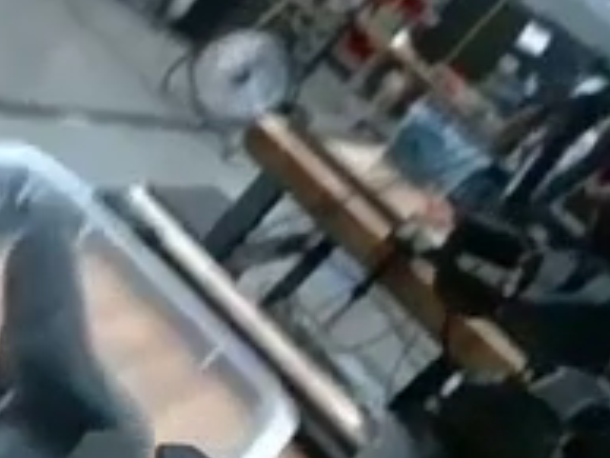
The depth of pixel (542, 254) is 0.719 m.
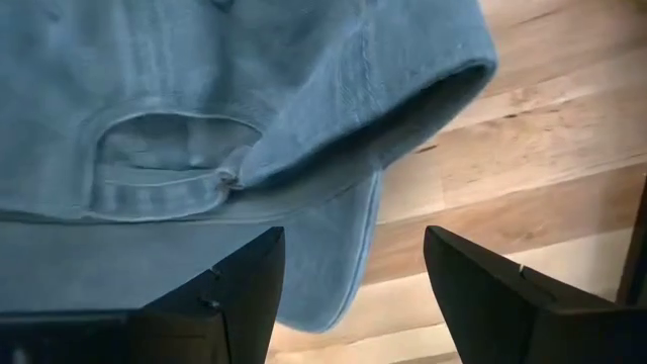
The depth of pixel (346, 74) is 0.113 m.
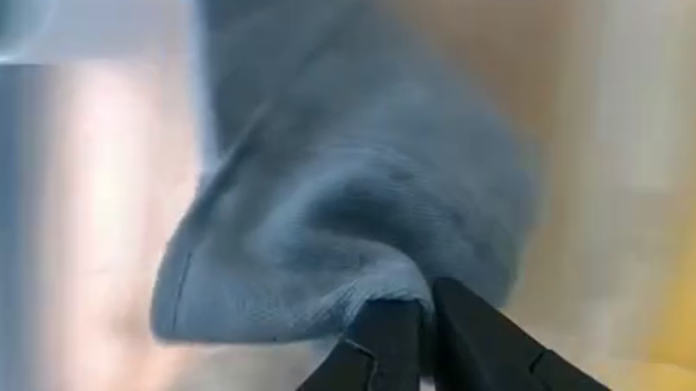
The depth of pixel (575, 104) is 0.242 m.
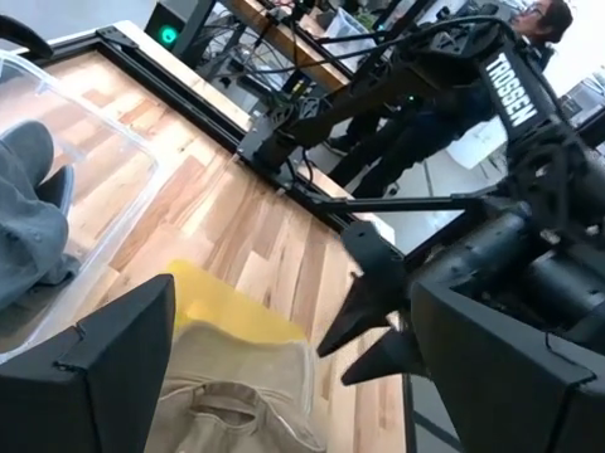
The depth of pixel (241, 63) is 2.690 m.
